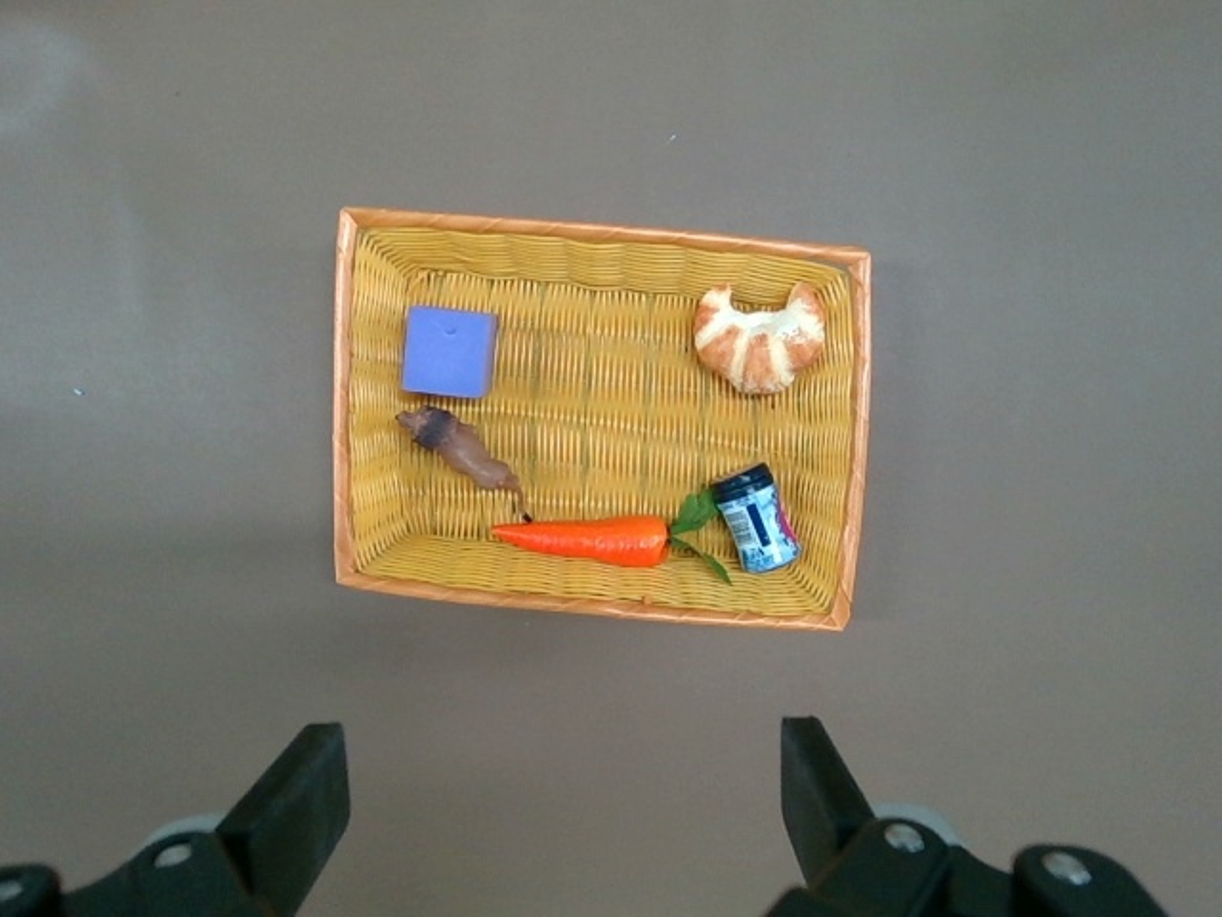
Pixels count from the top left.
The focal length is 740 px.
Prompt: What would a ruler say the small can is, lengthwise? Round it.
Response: 8 cm.

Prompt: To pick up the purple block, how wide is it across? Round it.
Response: 6 cm.

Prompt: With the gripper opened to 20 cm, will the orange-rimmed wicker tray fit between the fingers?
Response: No.

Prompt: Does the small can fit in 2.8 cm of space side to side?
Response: No.

